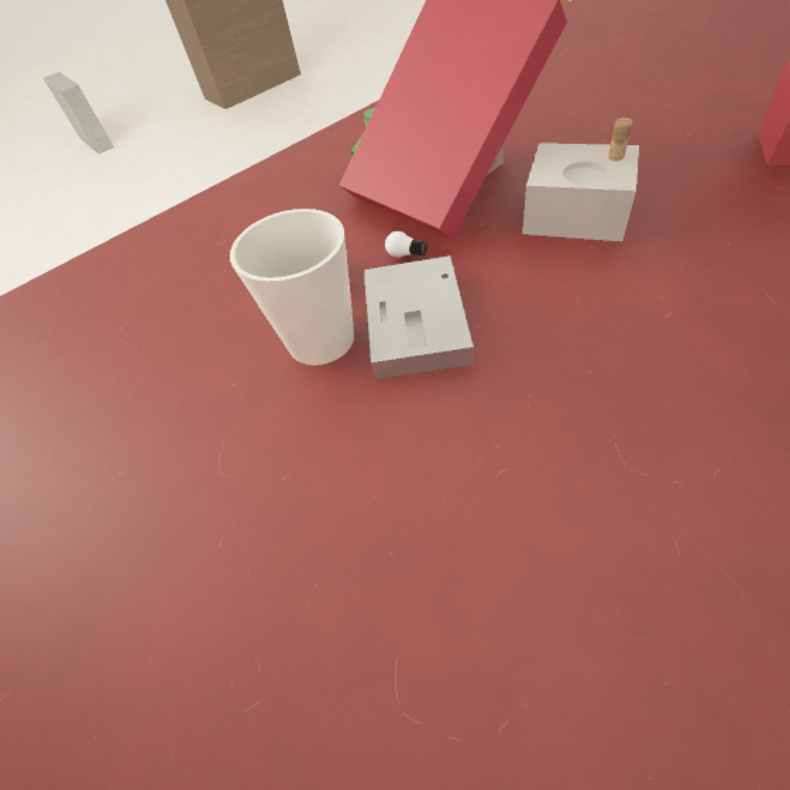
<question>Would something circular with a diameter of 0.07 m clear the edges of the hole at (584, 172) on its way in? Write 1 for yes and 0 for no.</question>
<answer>0</answer>
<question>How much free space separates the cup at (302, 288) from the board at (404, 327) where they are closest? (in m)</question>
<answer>0.01 m</answer>
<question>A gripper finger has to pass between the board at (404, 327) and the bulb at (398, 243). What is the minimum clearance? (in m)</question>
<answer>0.02 m</answer>
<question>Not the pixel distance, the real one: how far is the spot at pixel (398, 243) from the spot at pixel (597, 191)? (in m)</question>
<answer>0.16 m</answer>
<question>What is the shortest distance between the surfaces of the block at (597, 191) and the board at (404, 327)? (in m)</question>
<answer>0.08 m</answer>
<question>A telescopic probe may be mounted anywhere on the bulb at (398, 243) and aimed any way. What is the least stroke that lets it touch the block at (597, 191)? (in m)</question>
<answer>0.08 m</answer>
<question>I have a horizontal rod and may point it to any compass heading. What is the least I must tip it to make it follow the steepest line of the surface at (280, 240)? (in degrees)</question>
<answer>83°</answer>
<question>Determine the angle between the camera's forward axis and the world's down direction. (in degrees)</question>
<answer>38°</answer>
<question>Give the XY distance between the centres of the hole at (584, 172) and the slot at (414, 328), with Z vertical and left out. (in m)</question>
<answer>0.19 m</answer>
